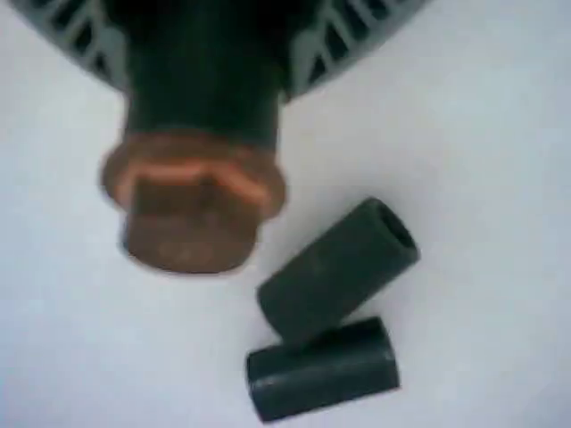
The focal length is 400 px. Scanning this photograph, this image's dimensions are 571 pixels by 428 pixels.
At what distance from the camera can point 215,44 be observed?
2.49 inches

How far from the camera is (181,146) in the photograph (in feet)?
0.18

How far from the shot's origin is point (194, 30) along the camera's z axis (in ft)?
0.21

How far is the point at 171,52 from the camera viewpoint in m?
0.06

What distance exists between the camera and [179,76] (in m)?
0.06

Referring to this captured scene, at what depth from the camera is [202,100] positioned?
0.06 m

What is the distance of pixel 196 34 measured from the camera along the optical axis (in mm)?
63

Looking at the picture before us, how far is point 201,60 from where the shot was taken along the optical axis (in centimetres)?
6.1

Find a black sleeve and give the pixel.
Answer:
[201, 107]
